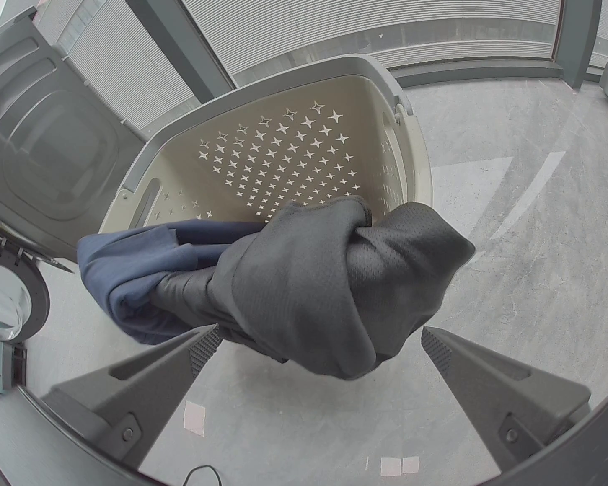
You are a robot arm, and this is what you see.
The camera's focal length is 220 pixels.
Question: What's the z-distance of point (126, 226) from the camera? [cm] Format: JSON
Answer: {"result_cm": 27.3}

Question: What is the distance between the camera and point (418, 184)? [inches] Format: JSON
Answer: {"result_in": 4.1}

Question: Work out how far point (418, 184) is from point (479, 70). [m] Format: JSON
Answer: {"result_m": 0.927}

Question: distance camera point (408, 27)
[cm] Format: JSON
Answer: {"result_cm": 47.9}

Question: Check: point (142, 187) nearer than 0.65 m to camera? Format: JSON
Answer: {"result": true}

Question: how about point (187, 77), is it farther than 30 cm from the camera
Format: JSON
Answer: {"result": true}

